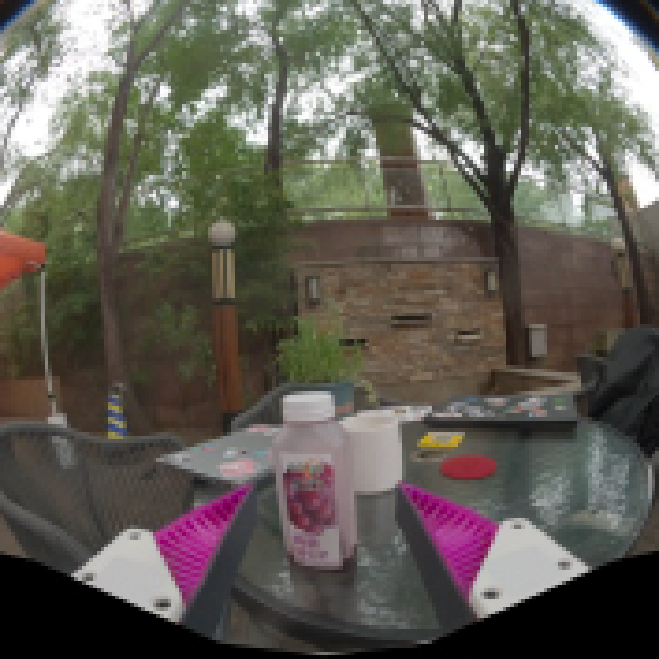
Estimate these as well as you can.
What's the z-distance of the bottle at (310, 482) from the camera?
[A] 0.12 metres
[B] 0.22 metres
[B] 0.22 metres
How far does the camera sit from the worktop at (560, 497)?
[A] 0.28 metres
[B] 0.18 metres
[A] 0.28 metres
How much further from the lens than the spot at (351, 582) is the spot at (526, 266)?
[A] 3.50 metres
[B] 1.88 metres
[A] 3.50 metres
